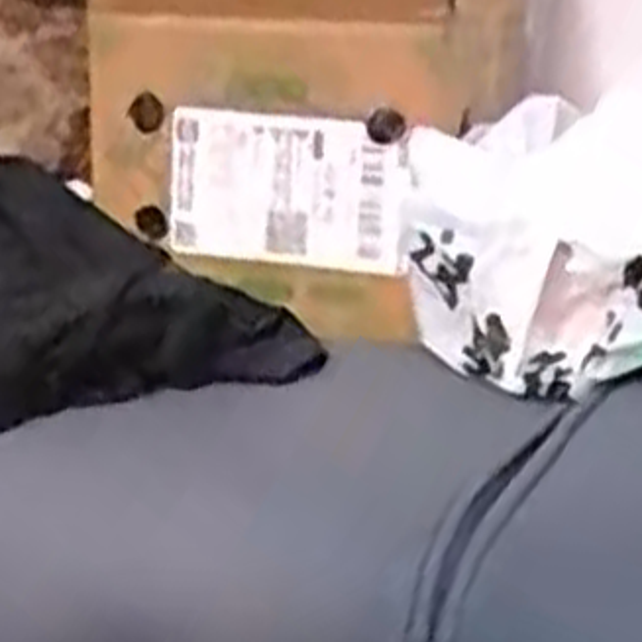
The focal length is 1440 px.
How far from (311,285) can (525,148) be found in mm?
127

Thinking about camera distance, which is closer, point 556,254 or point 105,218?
point 556,254

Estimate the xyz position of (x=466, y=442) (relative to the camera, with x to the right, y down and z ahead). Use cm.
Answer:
(6.9, 5.8, 68.5)

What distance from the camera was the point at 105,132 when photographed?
0.749 metres

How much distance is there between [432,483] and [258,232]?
0.155 meters

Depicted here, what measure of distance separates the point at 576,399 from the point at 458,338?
0.202 ft

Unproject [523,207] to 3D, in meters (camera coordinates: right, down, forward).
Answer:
(0.095, -0.054, 0.675)

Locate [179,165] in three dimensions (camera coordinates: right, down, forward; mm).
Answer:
(-71, -78, 731)

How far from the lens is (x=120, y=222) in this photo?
0.758 metres

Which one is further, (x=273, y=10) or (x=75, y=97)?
(x=75, y=97)

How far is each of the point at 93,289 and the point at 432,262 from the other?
157mm

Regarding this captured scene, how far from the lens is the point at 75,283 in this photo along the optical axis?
0.672m

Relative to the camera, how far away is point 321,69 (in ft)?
2.305

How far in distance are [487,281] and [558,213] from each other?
6.1cm

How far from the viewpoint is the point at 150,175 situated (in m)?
0.742

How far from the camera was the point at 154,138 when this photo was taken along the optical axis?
28.85 inches

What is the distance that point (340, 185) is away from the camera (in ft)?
2.328

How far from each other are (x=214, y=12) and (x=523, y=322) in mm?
214

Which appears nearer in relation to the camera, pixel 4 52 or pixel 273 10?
pixel 273 10

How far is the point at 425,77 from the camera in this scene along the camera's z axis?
68.5 cm

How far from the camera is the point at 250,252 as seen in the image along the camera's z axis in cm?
73.5
